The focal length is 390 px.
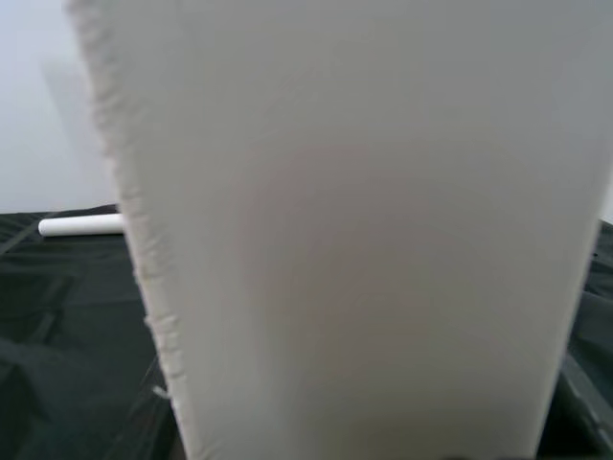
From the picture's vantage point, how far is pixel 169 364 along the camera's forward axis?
0.196 feet

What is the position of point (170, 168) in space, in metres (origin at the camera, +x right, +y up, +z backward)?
(-0.018, 0.007, -0.049)

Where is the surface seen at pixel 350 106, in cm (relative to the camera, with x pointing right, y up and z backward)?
(0.5, 1.4, -4.6)

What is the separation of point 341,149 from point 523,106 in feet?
0.07

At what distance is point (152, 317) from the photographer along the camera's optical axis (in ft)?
0.18

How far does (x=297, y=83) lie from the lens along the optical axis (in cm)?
4.4

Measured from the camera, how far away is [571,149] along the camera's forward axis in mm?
46

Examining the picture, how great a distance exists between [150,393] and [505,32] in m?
0.07

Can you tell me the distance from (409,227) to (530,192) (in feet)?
0.05

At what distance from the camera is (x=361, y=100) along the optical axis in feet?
0.15

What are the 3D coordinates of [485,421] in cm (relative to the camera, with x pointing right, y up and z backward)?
(2.9, -3.2, -6.3)

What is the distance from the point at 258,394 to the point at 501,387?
3.8 centimetres

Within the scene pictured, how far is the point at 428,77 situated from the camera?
0.04 m

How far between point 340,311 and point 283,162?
24 mm

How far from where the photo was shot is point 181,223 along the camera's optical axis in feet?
0.17

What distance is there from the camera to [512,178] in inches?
1.85

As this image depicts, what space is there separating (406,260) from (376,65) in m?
0.03

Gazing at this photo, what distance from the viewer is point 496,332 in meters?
0.06
